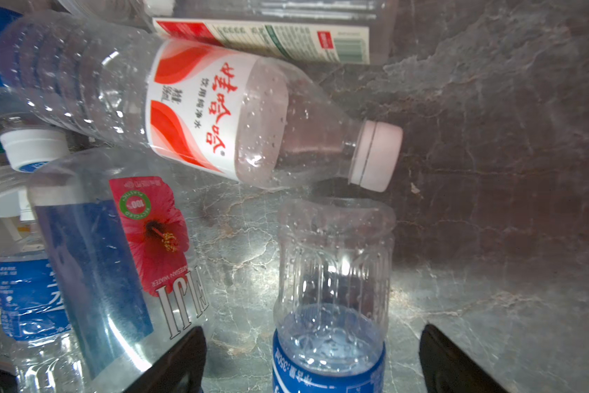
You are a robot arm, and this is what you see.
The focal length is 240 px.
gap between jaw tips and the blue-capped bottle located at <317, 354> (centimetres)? 2.5 centimetres
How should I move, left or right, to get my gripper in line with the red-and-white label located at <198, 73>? left
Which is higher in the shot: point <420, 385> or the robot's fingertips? the robot's fingertips
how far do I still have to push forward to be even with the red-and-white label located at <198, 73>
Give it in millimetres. 59 millimetres
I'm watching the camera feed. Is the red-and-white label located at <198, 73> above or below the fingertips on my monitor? above
